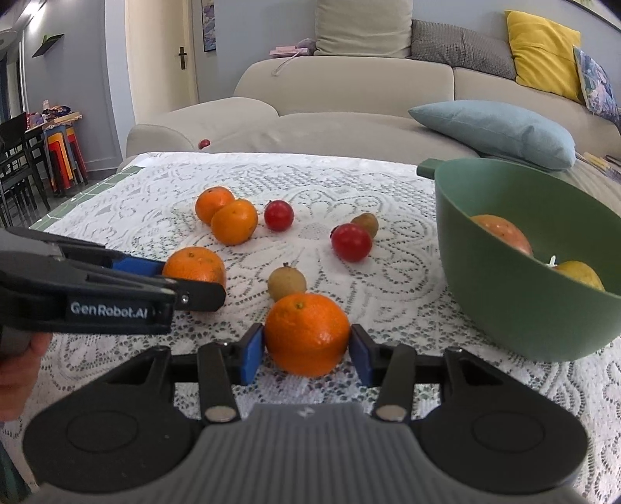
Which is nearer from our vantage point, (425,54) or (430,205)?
(430,205)

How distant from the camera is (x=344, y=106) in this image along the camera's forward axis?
1.081 meters

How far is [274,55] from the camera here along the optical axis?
46.12 inches

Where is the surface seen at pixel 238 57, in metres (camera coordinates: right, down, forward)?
(-0.378, -1.133, 1.293)

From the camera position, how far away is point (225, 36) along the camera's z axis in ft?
4.053

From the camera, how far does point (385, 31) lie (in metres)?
0.948

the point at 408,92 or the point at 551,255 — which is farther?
the point at 408,92

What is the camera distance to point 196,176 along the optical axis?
45.9 cm

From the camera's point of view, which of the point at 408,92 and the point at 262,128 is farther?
the point at 408,92

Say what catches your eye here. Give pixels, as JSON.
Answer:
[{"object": "red-orange fruit", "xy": [505, 232]}, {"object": "yellow fruit", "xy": [582, 273]}]

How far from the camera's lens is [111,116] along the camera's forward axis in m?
1.692

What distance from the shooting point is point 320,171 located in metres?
0.435

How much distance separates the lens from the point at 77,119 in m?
1.702

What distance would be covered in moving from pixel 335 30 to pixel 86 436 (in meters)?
1.453

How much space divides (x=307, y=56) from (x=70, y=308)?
1.407 metres

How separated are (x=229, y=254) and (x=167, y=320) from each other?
0.477 ft

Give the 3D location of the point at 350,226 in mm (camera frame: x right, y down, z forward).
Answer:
(35, -28, 234)

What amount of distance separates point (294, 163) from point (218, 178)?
0.426ft
